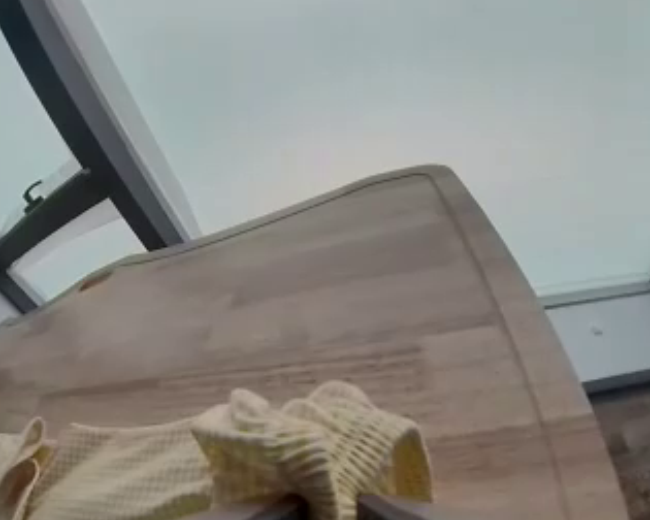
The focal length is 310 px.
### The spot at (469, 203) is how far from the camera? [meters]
0.344 meters.

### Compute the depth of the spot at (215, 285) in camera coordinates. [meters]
0.368 meters.

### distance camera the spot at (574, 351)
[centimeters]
74.5 centimeters.

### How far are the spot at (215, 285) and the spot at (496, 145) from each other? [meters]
0.728 meters.

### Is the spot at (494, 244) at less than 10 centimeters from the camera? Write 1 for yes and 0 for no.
0

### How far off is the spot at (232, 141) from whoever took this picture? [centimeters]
78.6 centimeters.

